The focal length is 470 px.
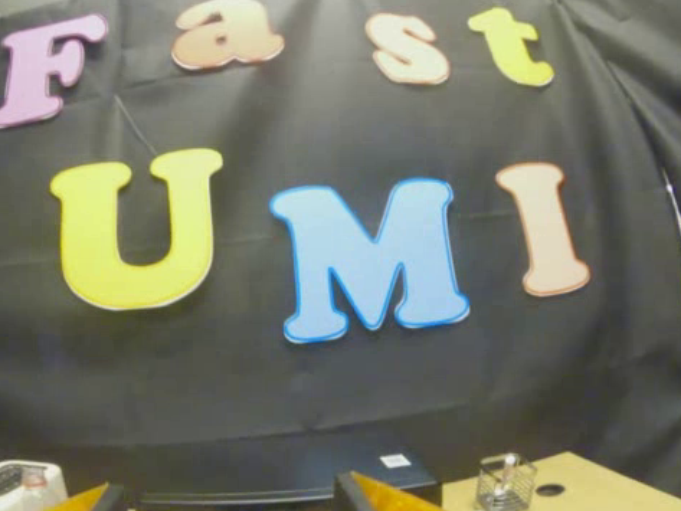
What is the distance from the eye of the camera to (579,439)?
0.857 metres

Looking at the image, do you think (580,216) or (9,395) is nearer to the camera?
(9,395)

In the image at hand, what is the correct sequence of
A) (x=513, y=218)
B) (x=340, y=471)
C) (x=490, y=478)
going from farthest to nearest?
(x=513, y=218) → (x=490, y=478) → (x=340, y=471)

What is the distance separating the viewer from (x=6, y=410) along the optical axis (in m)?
0.678

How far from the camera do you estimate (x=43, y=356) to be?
2.367 feet

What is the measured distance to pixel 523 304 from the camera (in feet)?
2.978

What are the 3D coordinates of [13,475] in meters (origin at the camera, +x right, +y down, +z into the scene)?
(-0.487, 0.399, 0.507)

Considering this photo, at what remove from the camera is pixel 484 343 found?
87.3 centimetres

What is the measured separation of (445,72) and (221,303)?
0.823 m

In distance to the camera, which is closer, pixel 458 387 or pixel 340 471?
pixel 340 471

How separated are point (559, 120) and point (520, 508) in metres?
1.001

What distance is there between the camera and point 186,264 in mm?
809

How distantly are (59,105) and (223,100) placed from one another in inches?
15.41

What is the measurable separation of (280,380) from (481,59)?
3.350ft

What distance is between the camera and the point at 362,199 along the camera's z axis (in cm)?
91.5

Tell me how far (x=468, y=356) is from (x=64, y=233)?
841mm

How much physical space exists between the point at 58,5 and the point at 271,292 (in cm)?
111.2

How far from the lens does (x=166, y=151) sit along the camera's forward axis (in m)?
0.871

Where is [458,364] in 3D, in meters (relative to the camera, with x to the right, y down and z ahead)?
(0.237, 0.232, 0.854)

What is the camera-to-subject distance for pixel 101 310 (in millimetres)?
767

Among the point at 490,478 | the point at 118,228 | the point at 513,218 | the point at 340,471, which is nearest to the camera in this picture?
the point at 340,471

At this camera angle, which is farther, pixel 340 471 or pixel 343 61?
pixel 343 61

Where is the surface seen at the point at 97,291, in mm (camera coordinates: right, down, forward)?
(-448, 74, 766)
